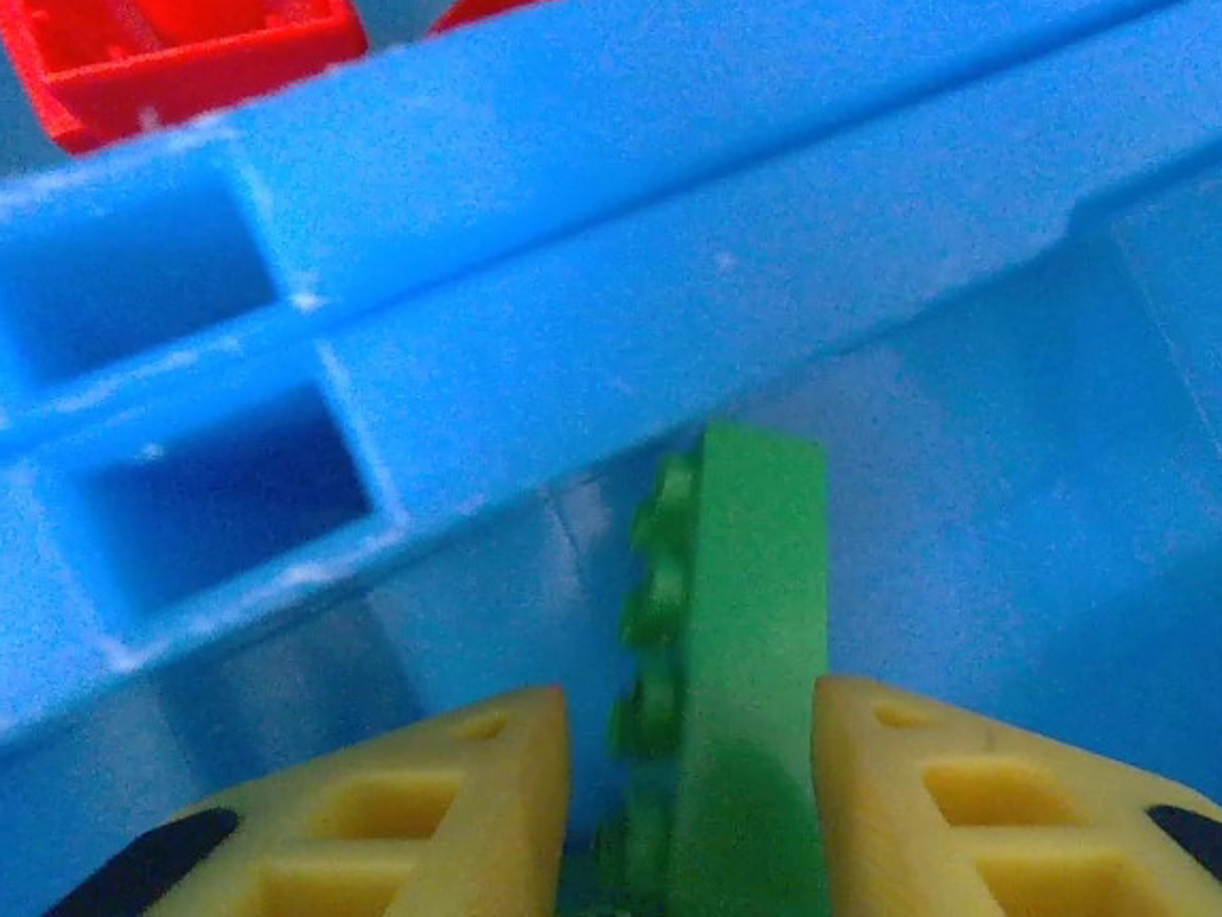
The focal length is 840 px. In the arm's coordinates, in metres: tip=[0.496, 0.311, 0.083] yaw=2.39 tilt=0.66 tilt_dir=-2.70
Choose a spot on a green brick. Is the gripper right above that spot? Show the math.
Green brick: pixel (746, 640)
Going straight down, the gripper lands at: (658, 696)
Error right in the image ≈ 0.012 m
Error up in the image ≈ 0.007 m
Image right, in the arm's axes = (cos(yaw), sin(yaw)) = (cos(2.39), sin(2.39)) = (-0.731, 0.683)
Image up, in the arm's axes = (-sin(yaw), cos(yaw)) = (-0.683, -0.731)
Move = error right × image right + error up × image up = 0.012 × (-0.731, 0.683) + 0.007 × (-0.683, -0.731) = (-0.014, 0.003) m
Target = tip + move = (0.496, 0.311) + (-0.014, 0.003) = (0.482, 0.314) m
Distance to move = √((-0.014)² + 0.003²) = 0.014 m
Lined up (within 0.02 m)? 0.014 < 0.02, so yes
